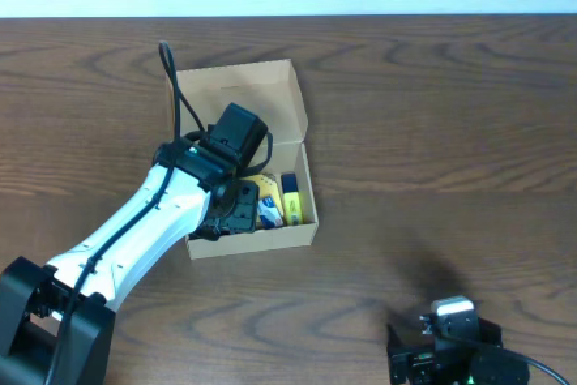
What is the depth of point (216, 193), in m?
0.604
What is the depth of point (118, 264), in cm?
49.2
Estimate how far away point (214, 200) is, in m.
0.614
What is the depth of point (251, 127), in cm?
66.3
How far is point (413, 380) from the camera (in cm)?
73.0
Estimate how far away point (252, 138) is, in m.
0.683
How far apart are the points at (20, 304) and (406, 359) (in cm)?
48.3
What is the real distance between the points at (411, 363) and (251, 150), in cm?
32.0
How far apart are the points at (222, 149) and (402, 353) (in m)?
0.333
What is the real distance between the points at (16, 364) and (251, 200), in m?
0.390
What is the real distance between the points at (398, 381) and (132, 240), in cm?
43.7
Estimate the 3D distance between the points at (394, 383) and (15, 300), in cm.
51.1
